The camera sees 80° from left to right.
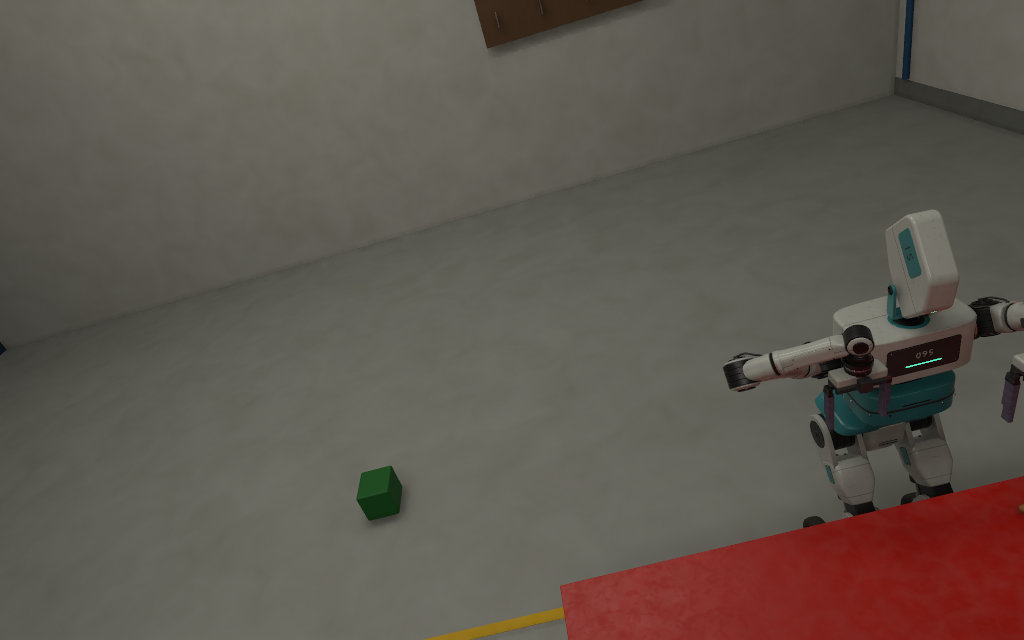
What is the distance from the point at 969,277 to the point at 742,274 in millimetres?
1298

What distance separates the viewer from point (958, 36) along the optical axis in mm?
5339

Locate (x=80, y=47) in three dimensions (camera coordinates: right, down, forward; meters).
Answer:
(-4.012, -2.534, 5.667)

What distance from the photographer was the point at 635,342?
13.130 ft

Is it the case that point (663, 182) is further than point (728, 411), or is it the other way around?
point (663, 182)

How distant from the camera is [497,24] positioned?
18.861 ft

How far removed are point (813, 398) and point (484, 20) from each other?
449.6 cm

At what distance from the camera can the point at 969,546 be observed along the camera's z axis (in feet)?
4.915

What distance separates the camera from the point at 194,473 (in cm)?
410.6

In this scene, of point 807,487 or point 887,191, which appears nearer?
point 807,487

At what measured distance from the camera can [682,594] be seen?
1593mm

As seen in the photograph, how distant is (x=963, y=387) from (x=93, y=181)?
7.531m

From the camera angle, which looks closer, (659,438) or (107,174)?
(659,438)

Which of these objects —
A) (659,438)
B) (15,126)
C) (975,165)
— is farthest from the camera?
(15,126)

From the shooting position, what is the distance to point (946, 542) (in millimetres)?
1521

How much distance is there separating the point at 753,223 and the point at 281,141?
4614 millimetres

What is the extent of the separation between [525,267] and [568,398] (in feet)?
6.239

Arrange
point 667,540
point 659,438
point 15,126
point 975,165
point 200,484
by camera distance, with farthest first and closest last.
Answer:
1. point 15,126
2. point 975,165
3. point 200,484
4. point 659,438
5. point 667,540

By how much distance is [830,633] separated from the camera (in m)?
1.418

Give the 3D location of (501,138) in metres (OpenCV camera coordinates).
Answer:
(-0.110, -1.894, 6.361)

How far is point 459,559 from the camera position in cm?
293.1

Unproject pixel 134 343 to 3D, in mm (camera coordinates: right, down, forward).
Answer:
(-3909, 243, 6310)

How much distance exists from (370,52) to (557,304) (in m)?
3.216
